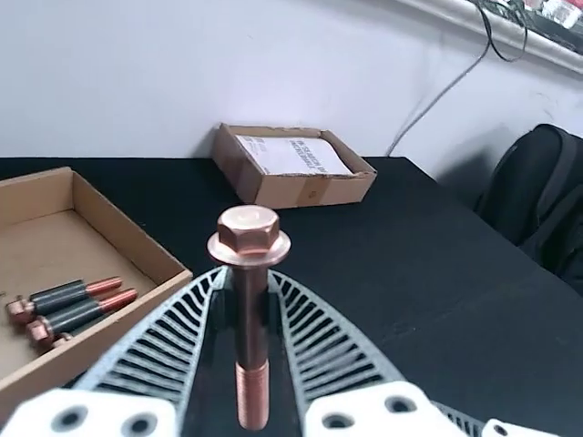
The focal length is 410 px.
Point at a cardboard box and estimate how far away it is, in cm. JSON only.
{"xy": [276, 191], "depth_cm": 53.5}
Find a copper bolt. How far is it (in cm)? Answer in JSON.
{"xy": [250, 243], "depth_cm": 10.9}
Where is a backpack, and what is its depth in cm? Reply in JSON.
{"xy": [531, 202], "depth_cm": 96.9}
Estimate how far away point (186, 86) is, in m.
0.542
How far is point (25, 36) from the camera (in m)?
0.420
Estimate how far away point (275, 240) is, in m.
0.116
